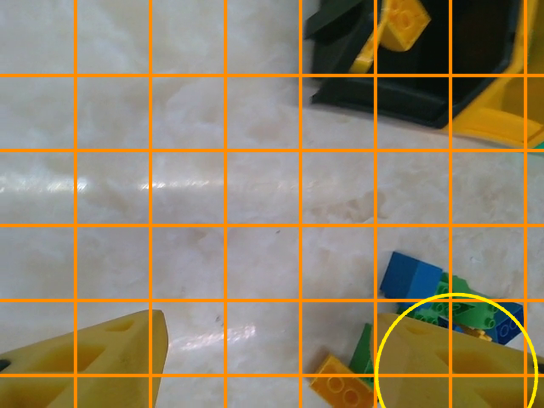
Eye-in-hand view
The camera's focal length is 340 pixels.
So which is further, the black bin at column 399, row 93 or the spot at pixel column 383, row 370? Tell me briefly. Looks like the black bin at column 399, row 93.
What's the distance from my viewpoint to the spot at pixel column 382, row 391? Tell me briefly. 8.7 centimetres or so.
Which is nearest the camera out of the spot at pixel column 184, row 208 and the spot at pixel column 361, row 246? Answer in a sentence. That would be the spot at pixel column 184, row 208.
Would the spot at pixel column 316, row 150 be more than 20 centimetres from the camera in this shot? Yes.
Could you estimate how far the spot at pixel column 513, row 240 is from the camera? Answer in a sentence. Its depth is about 37.8 centimetres.
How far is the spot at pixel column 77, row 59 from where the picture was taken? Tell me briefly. Maybe 19.5 centimetres.
